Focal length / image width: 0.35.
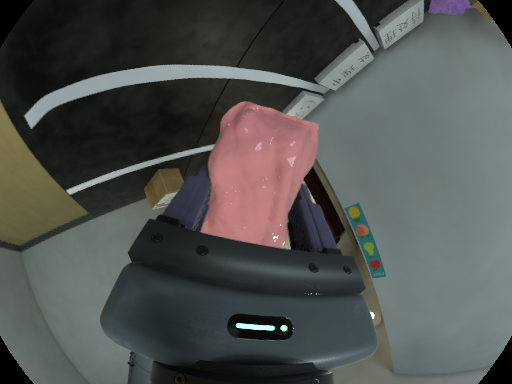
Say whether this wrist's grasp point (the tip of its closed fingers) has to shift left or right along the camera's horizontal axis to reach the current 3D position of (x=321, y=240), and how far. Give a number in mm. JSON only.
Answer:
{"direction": "right", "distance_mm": 39}

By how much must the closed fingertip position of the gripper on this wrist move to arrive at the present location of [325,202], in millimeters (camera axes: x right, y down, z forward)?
(1230, 191, 2807)

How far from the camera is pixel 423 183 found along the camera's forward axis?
37.7 centimetres

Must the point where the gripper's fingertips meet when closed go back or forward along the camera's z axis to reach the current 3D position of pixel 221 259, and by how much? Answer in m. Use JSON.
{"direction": "back", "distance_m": 0.096}

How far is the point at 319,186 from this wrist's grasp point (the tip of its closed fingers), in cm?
309.7

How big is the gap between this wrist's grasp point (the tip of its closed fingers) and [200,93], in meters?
0.257

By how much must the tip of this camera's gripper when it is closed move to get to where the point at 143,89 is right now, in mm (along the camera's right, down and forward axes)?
(-177, -158, 55)

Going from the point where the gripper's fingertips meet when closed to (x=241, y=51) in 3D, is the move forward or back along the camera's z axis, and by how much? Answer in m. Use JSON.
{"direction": "forward", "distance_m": 0.084}

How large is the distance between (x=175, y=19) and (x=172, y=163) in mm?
424

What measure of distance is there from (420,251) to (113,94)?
3.018 ft

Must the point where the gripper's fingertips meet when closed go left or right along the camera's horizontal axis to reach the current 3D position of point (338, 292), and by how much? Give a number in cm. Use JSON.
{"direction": "right", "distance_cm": 3.4}

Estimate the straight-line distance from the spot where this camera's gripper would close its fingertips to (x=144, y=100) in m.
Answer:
0.252

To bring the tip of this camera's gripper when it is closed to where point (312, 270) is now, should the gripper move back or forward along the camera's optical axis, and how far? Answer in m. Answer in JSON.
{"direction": "back", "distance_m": 0.092}

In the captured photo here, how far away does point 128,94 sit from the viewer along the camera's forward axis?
0.197 metres

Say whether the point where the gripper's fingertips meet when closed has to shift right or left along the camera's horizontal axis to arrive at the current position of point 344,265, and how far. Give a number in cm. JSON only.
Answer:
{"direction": "right", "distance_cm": 4.1}

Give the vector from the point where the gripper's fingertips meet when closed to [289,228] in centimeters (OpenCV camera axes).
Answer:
(2.8, 3.3, -2.1)

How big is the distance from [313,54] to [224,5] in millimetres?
255

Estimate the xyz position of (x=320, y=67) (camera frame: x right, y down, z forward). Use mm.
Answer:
(172, -332, 369)

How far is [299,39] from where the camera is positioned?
0.249m

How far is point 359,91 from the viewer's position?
0.443m
